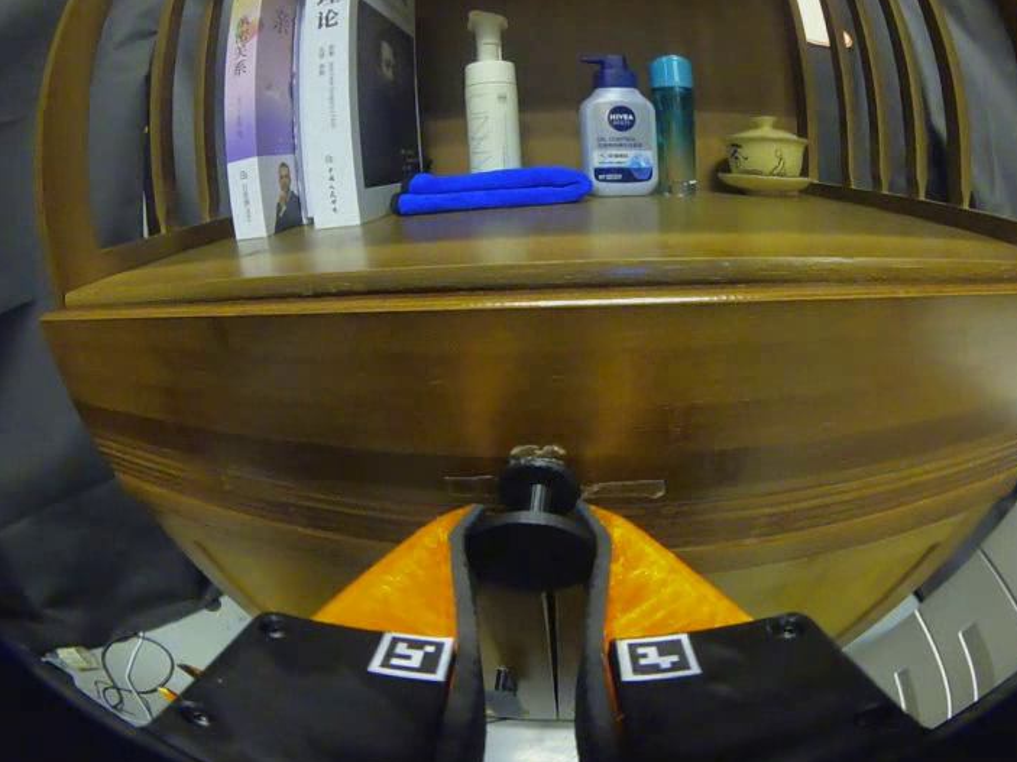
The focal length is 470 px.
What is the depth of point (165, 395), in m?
0.171
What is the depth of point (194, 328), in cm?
15.5
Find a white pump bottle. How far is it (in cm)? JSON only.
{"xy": [494, 138], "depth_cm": 34.5}
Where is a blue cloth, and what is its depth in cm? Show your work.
Position in the image: (546, 185)
Edge pixels: (397, 196), (589, 180)
Size in the image = sqrt((589 - 397)^2 + (196 - 180)^2) = 193 px
Real size: about 13.2 cm
Distance = focal length * real size / size in the image = 470 * 13.2 / 193 = 32.1 cm
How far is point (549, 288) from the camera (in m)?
0.152
